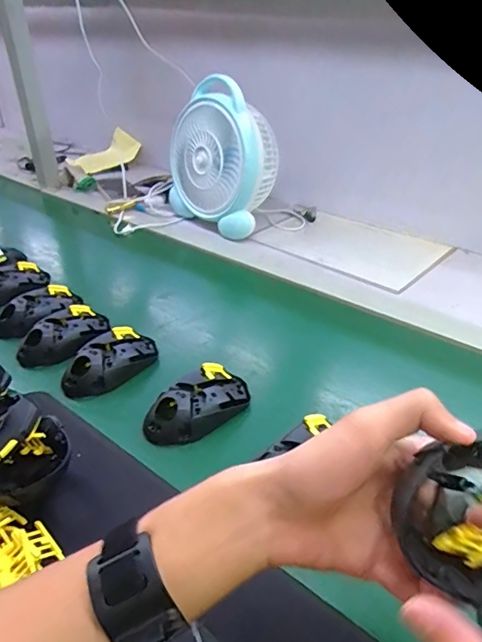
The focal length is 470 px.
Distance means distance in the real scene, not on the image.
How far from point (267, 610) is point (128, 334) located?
371 millimetres

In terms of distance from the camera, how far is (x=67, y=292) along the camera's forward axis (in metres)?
0.697

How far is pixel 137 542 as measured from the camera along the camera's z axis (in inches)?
10.01

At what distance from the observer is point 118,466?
48.0cm

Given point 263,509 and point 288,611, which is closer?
point 263,509

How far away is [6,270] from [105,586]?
0.606m

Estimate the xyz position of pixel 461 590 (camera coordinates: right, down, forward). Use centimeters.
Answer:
(10.2, 12.5, 22.0)

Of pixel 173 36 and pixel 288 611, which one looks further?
pixel 173 36

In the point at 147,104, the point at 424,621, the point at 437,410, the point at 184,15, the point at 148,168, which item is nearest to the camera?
the point at 424,621

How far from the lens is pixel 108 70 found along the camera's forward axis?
120.7 centimetres

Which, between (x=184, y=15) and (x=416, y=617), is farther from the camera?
(x=184, y=15)

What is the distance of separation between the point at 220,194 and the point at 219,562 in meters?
0.708

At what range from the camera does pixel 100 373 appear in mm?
528

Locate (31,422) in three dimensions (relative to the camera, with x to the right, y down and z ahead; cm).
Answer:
(-18.4, 8.9, 41.5)

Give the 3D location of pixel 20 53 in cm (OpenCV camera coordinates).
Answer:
(-46.0, -55.9, 99.1)

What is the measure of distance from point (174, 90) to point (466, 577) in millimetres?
1488

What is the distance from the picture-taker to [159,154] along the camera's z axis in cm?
133.5

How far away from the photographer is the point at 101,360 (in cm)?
53.4

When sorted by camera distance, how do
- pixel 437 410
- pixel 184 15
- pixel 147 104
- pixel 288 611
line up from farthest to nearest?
pixel 147 104 → pixel 184 15 → pixel 288 611 → pixel 437 410

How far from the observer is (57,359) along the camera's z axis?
1.928ft

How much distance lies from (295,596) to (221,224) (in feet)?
2.196

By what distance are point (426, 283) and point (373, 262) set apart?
5.32 inches

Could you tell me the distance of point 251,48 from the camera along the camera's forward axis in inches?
47.02
